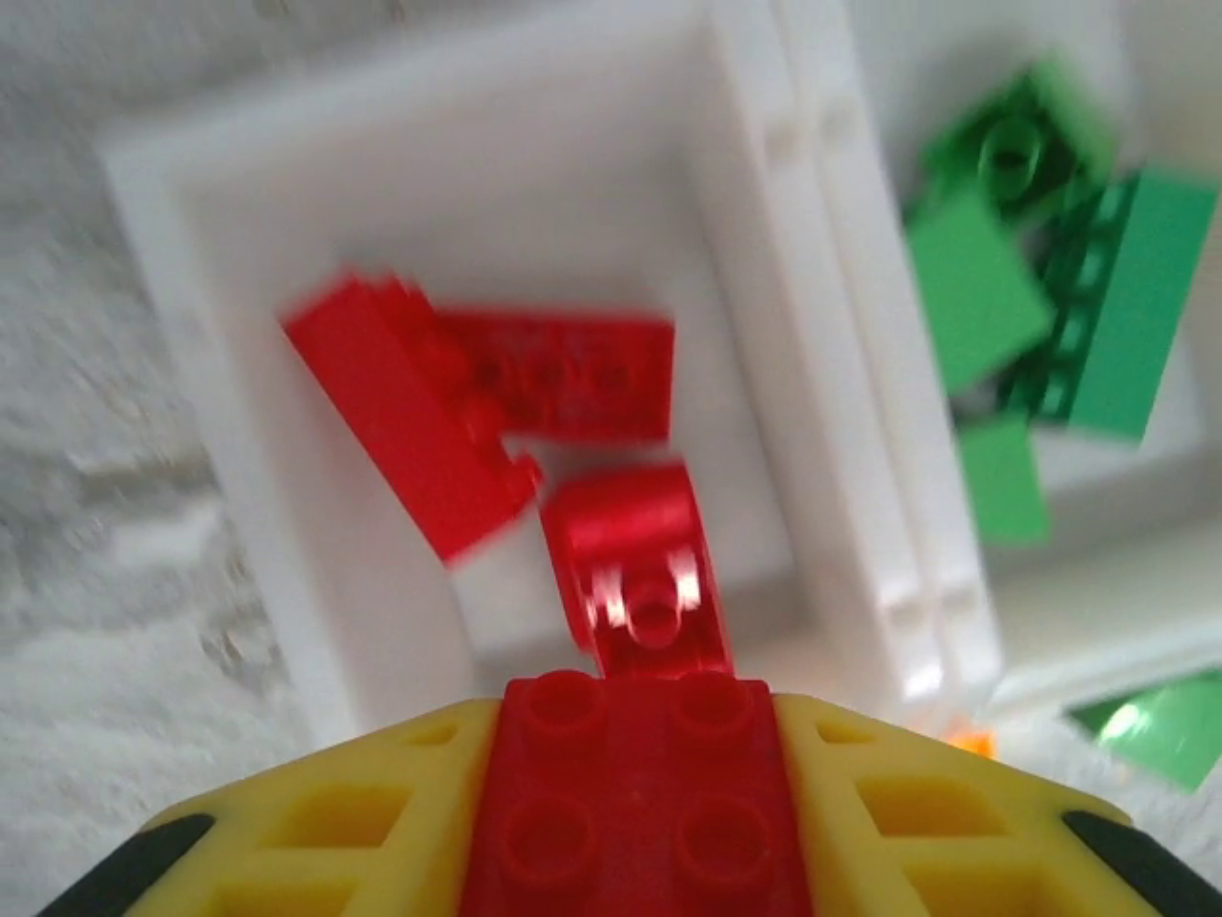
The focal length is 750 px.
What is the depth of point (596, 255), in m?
0.205
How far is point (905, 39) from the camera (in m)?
0.195
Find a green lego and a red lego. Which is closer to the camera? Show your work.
Green lego: pixel (1033, 144), depth: about 17.4 cm
Red lego: pixel (634, 801), depth: about 7.1 cm
Compare the depths: 7.1 < 17.4
Answer: red lego
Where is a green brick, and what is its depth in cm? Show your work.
Location: (986, 306)
Edges: (928, 206), (1006, 364)
Size in the image = sqrt((1006 - 928)^2 + (364 - 206)^2) = 176 px
Real size: about 4.1 cm
Distance from the camera = focal length * real size / size in the image = 750 * 4.1 / 176 = 17.5 cm
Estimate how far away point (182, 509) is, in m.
0.219
